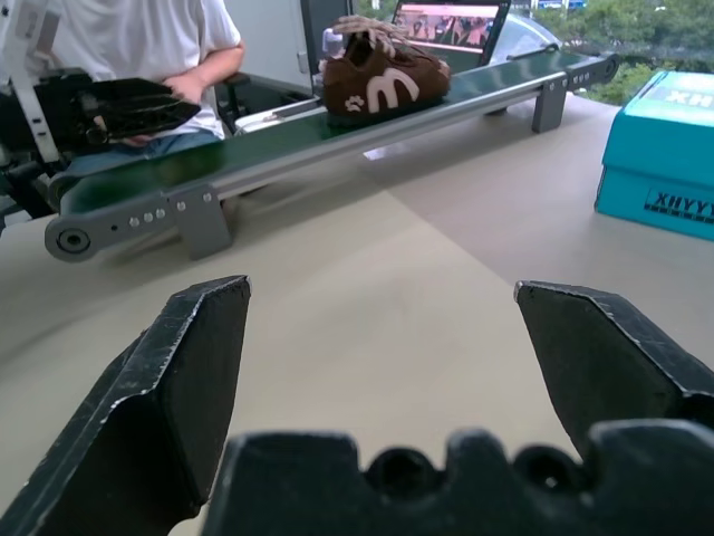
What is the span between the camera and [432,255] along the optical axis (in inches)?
14.75

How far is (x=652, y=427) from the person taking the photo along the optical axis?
0.051 meters

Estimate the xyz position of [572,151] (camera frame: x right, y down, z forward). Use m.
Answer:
(0.256, -0.135, 0.513)

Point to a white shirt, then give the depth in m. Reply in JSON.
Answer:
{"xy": [146, 46], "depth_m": 0.914}

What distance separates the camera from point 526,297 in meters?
0.098

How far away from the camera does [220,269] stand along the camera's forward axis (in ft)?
1.262

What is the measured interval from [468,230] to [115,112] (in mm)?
318

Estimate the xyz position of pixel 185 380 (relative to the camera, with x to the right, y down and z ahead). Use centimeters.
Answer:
(-2.4, 1.6, 6.4)

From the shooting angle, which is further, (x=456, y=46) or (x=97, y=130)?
(x=456, y=46)

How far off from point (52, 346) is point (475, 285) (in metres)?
0.319

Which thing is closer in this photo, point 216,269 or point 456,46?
point 216,269

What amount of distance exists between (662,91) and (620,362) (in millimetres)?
427

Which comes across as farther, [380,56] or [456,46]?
[456,46]

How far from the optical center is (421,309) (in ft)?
1.046

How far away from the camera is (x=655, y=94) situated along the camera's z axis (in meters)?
0.379

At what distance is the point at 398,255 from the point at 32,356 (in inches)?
11.37

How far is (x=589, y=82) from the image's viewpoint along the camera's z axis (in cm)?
56.9

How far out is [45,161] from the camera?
1.131 ft
